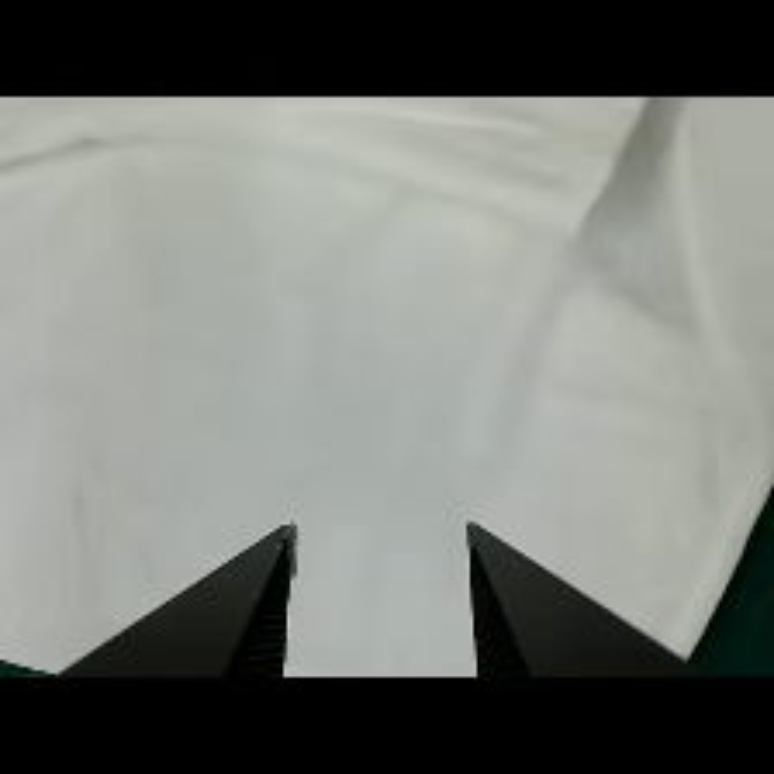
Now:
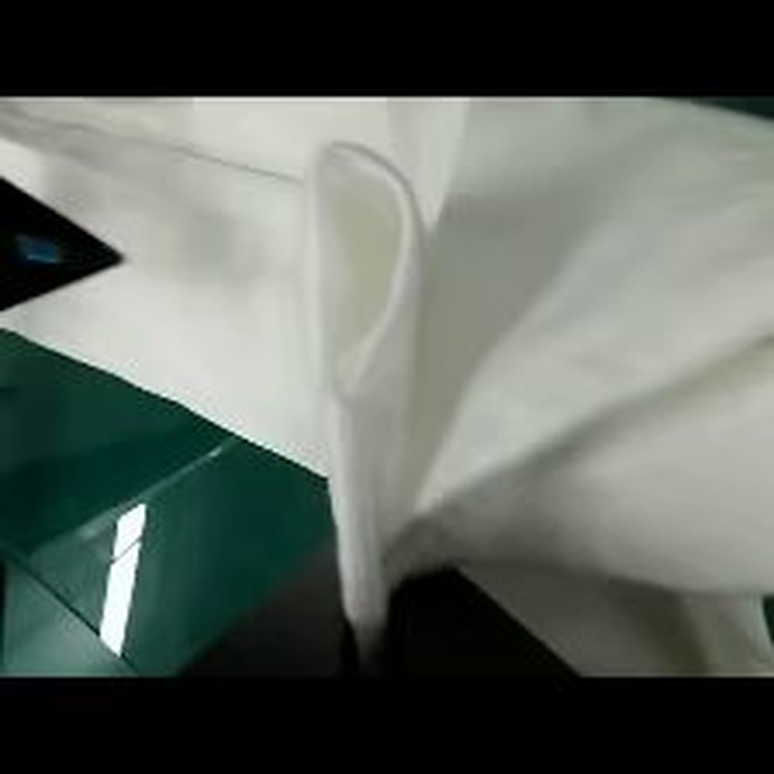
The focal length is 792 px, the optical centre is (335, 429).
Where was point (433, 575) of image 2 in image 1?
on the gripper
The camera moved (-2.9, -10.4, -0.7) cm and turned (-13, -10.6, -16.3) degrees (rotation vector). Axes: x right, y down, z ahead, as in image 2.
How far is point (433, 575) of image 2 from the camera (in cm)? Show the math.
Same point in image 1: it moves with the camera, so can't triangulate
Depth by eye: about 13.6 cm
